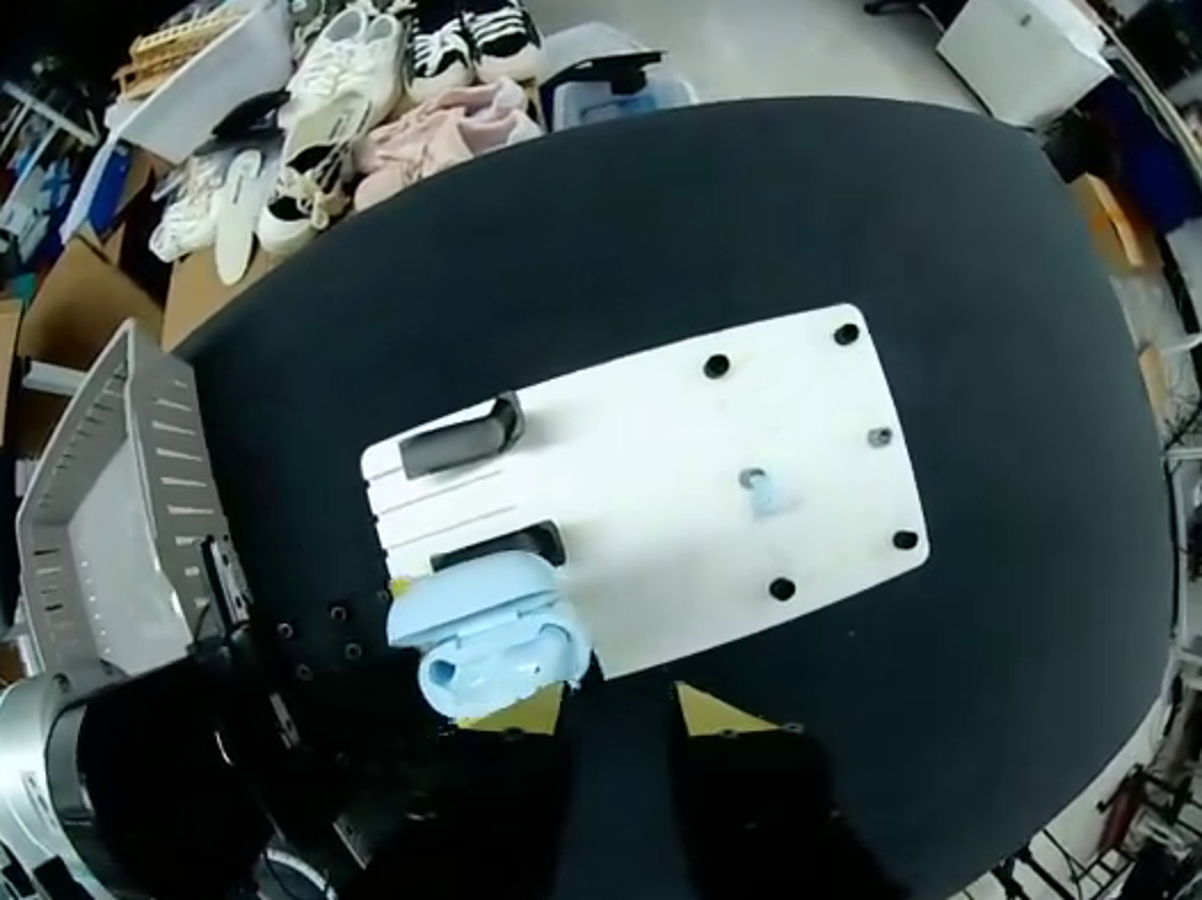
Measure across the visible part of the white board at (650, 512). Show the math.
Actual span ≈ 15.7 cm
Edges: (605, 366), (693, 652)
Span in the image = √((693 - 605)² + (652 - 366)²) = 299 px
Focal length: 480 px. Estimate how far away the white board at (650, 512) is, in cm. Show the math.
Distance = focal length × actual span / span in the image = 480 × 15.7 / 299 = 25.2 cm
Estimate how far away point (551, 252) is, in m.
0.250
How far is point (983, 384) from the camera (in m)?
0.250
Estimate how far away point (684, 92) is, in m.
0.769
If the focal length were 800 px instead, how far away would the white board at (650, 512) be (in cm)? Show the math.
Distance = focal length × actual span / span in the image = 800 × 15.7 / 299 = 42.0 cm
